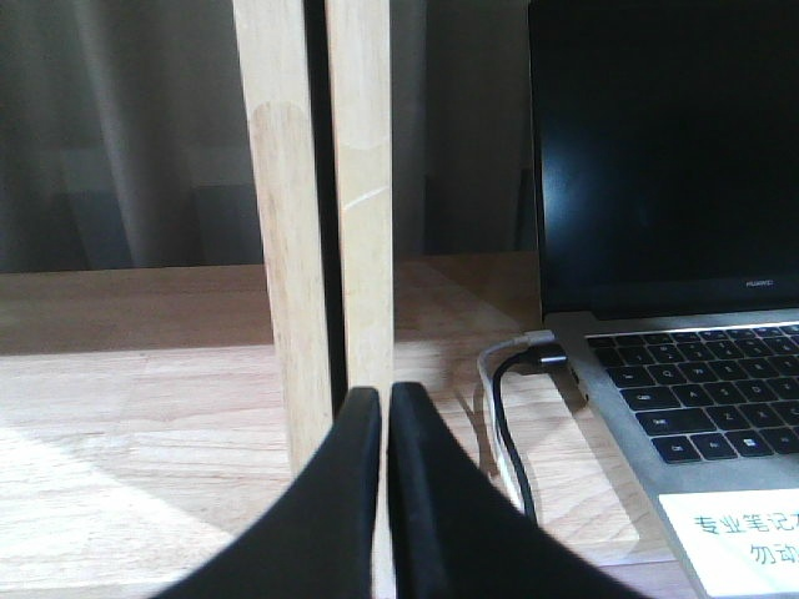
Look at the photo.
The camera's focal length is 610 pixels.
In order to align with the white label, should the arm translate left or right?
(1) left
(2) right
(2) right

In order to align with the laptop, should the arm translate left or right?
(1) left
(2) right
(2) right

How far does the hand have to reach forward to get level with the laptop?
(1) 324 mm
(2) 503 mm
(1) 324 mm

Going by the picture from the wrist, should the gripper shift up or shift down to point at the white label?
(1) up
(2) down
(2) down

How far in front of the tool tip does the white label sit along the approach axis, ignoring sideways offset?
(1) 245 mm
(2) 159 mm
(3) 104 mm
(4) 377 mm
(3) 104 mm

